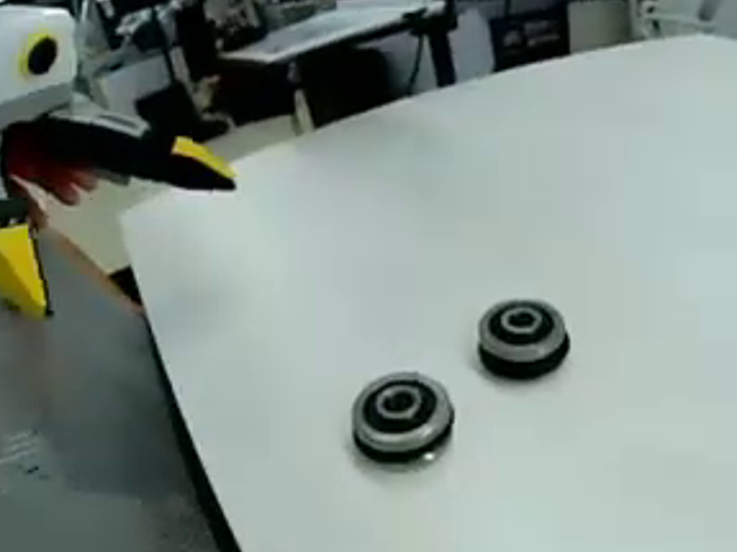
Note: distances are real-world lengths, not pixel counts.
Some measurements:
<question>Measure the point at (327, 435) to the point at (550, 458), straight line.</question>
<answer>9.6 cm</answer>
<question>Which of the point at (327, 435) and the point at (525, 532) is at the greater distance from the camera?</question>
<answer>the point at (327, 435)</answer>
<question>In this image, which is closer: the point at (653, 165) or the point at (335, 473)?</question>
<answer>the point at (335, 473)</answer>
<question>please estimate depth for the point at (550, 458)</question>
<answer>19.4 cm</answer>
<question>Need the closer of the point at (460, 494) and the point at (150, 252) to the camera.</question>
<answer>the point at (460, 494)</answer>
